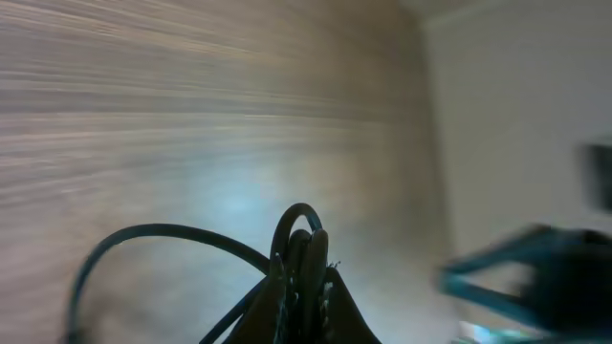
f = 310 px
Question: Is the camera more than 0.25 m away from pixel (36, 266)? Answer yes or no.
Answer: No.

Question: Which lies at a shorter distance from the camera: pixel (197, 301) or pixel (66, 157)?
Answer: pixel (66, 157)

Question: What depth does the camera see pixel (549, 174) at? In m, please.
Answer: 0.648

Question: Estimate the distance from the camera to pixel (397, 295). In m, please.
Answer: 0.534

Question: How far off is pixel (464, 329) from whoever took this picture? In m, please.
Answer: 0.824

Question: Say the depth of pixel (136, 213). In m, please.
Answer: 0.222

Question: Report the point-to-point distance between pixel (36, 266) and pixel (136, 213). In m, please.
Answer: 0.061

